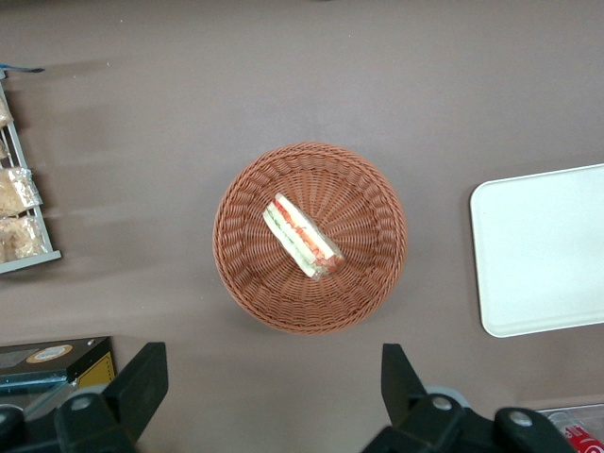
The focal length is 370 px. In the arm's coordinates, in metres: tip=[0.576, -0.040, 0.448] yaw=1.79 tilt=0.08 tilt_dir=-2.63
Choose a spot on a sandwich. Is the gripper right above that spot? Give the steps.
Sandwich: at (302, 237)
Spot straight below the gripper: (300, 246)
Offset right in the image: about 0.003 m
Offset up in the image: about 0.012 m
Image right, in the arm's axes = (cos(yaw), sin(yaw)) = (cos(1.79), sin(1.79)) = (-0.217, 0.976)
Image up, in the arm's axes = (-sin(yaw), cos(yaw)) = (-0.976, -0.217)
Move = offset right * image right + offset up * image up = 0.003 * (-0.217, 0.976) + 0.012 * (-0.976, -0.217) = (-0.012, 0.000) m
Goal = tip + move = (0.576, -0.040) + (-0.012, 0.000) = (0.564, -0.040) m
Length of the move = sqrt((-0.012)^2 + 0.000^2) = 0.012 m
Lined up (within 0.02 m)? 0.012 < 0.02, so yes
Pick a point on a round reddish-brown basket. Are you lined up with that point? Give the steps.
Round reddish-brown basket: at (245, 274)
Spot straight below the gripper: (300, 246)
Offset right in the image: about -0.091 m
Offset up in the image: about -0.056 m
Image right, in the arm's axes = (cos(yaw), sin(yaw)) = (cos(1.79), sin(1.79)) = (-0.217, 0.976)
Image up, in the arm's axes = (-sin(yaw), cos(yaw)) = (-0.976, -0.217)
Move = offset right * image right + offset up * image up = -0.091 * (-0.217, 0.976) + (-0.056) * (-0.976, -0.217) = (0.074, -0.077) m
Goal = tip + move = (0.576, -0.040) + (0.074, -0.077) = (0.650, -0.117) m
Length of the move = sqrt(0.074^2 + (-0.077)^2) = 0.107 m
Lined up (within 0.02 m)? 0.107 >= 0.02, so no
